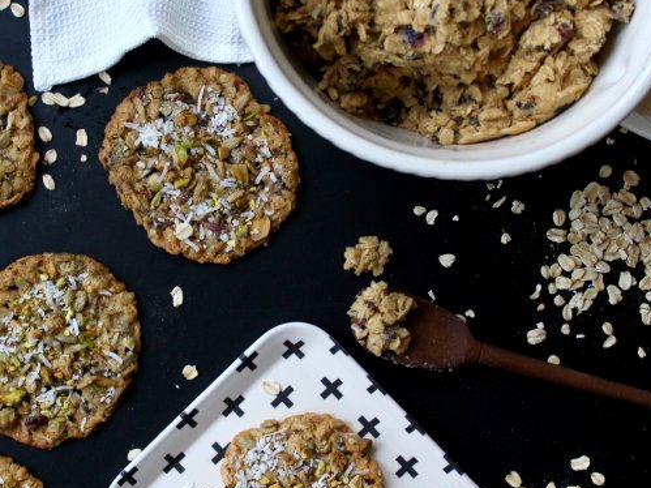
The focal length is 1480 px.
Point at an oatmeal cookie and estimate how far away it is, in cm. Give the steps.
Pixel: (201, 163)
Edges: (131, 93), (272, 231)
Apparent span = sqrt((272 - 131)**2 + (231 - 93)**2) = 197 px
Real span ~ 9.7 cm
Depth = focal length * real span / apparent span = 1480 * 9.7 / 197 = 72.9 cm
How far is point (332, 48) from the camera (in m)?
0.576
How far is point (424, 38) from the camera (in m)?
0.552
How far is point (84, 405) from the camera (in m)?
0.731
